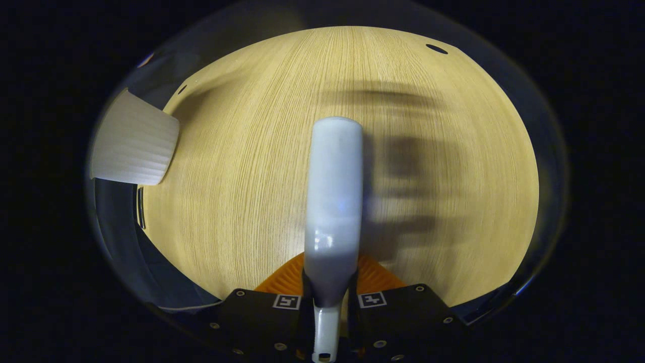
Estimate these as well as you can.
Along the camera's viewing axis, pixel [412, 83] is thirteen centimetres out.
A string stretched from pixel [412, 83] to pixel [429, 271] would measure twenty-three centimetres.
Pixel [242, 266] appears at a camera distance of sixteen centimetres.
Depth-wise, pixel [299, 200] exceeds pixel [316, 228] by six centimetres.
